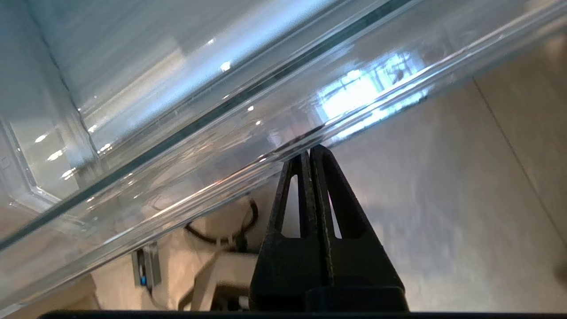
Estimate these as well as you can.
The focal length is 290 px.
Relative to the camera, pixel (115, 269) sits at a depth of 139.0 centimeters.
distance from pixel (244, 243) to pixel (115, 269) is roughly 71.9 centimeters
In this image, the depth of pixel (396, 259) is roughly 101.6 centimeters.
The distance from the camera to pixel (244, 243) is 118.9 centimeters.
